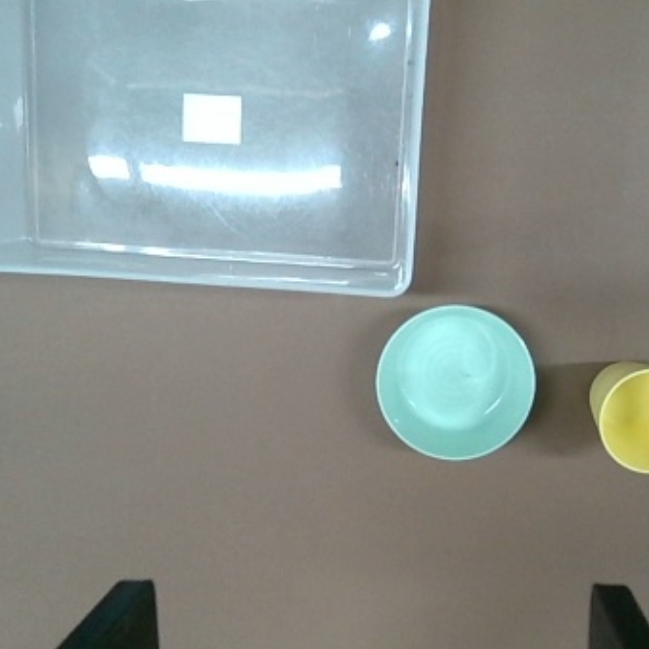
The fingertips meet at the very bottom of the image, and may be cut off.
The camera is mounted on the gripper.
**How far does the hand have to reach forward to get level with the mint-green bowl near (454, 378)?**
roughly 44.0 cm

**The gripper must shift which way to line up with the mint-green bowl, left or right?**
right

